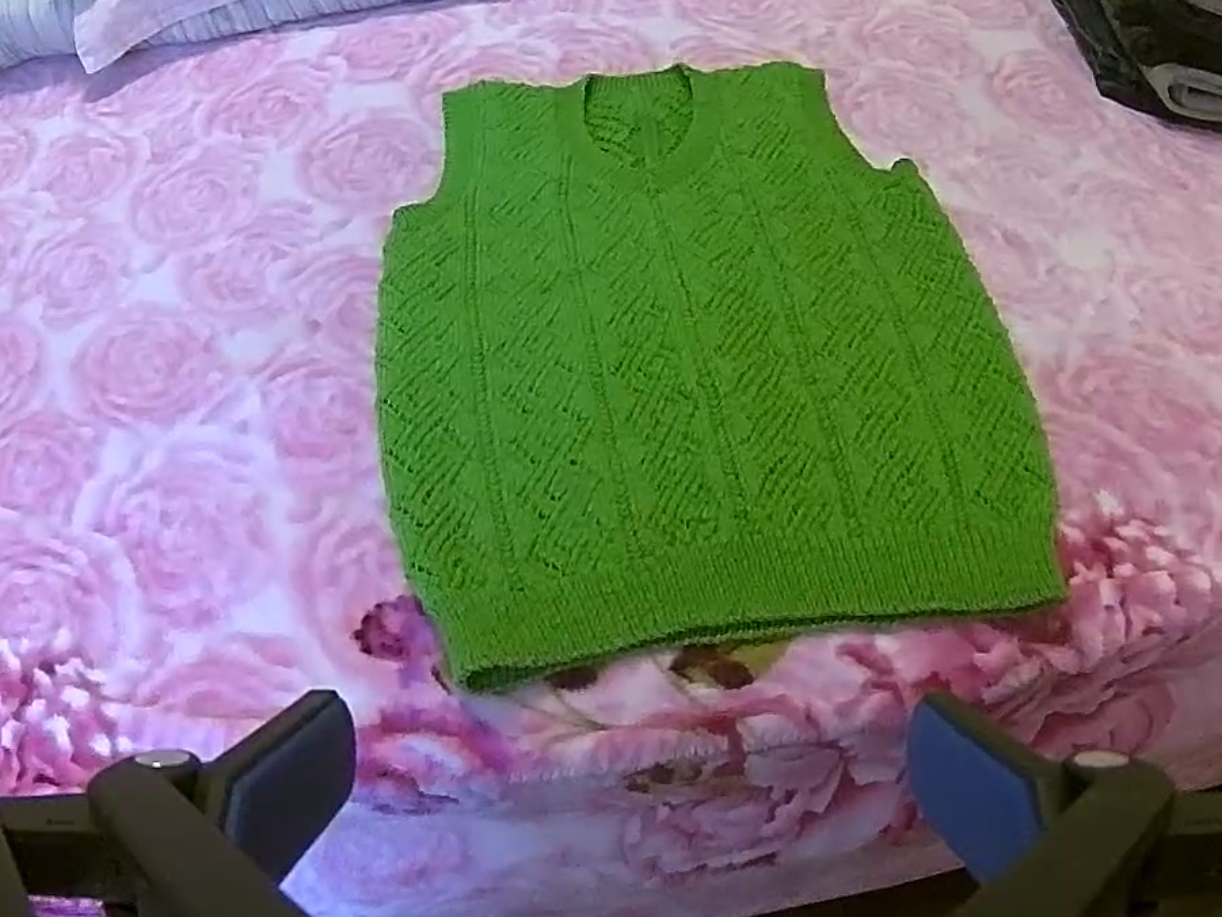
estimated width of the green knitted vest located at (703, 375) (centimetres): 41.5
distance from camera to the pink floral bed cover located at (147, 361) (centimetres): 67.3
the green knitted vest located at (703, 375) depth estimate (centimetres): 62.7
